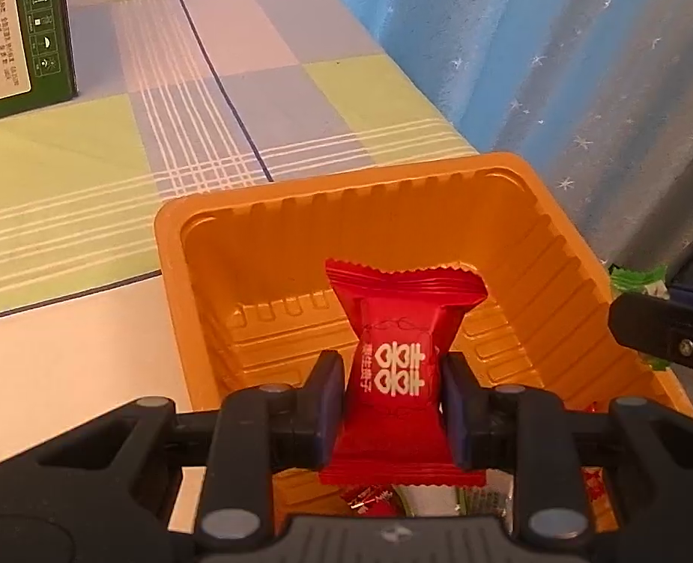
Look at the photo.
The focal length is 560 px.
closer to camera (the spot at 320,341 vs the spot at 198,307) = the spot at 198,307
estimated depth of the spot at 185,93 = 41.0cm
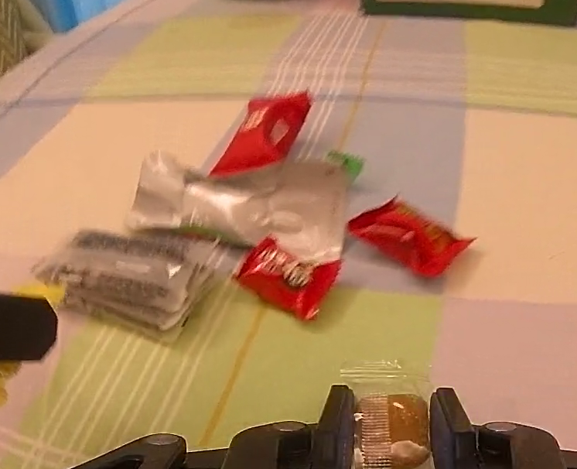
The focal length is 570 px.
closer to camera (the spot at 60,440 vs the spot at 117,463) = the spot at 117,463
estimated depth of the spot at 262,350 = 22.4cm
